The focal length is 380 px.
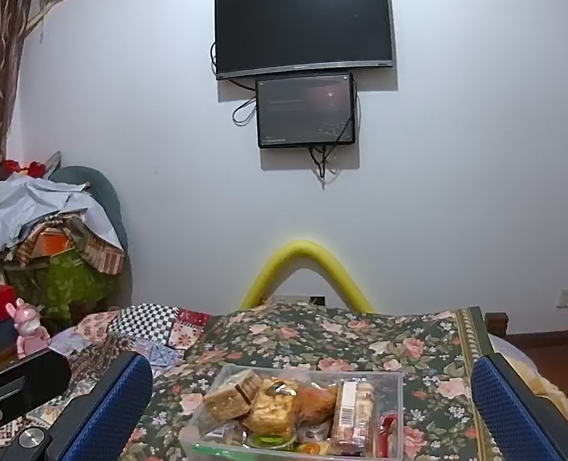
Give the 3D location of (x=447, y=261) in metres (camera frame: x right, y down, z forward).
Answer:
(0.703, 0.128, 1.538)

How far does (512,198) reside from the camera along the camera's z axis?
1416mm

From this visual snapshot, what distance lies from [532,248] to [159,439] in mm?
1625

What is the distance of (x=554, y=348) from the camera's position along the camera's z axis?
1.481 meters

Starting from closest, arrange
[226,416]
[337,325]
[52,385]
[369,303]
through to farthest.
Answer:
[52,385]
[226,416]
[337,325]
[369,303]

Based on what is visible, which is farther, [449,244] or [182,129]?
[182,129]

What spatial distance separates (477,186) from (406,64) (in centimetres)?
58.5

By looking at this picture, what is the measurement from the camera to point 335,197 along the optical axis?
62.36 inches

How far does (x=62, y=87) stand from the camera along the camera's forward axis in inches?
69.24

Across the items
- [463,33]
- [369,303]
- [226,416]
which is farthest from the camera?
[369,303]

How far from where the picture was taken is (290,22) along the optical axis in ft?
4.545

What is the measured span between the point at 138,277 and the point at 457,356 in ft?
5.406

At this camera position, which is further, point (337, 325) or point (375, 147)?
point (375, 147)

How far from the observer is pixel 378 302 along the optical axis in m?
1.645

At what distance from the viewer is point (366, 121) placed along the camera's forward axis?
4.877ft

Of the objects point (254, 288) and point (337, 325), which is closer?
point (337, 325)

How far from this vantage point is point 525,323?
1.518 m

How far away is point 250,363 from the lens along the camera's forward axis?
641 millimetres

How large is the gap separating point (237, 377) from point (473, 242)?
1.351 metres

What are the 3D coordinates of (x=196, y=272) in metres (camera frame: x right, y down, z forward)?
(-0.418, 0.197, 1.793)

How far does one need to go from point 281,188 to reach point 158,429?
1241 millimetres

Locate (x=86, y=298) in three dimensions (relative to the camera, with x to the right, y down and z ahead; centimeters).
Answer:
(-91.8, 29.9, 158.0)

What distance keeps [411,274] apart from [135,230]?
1.333 meters
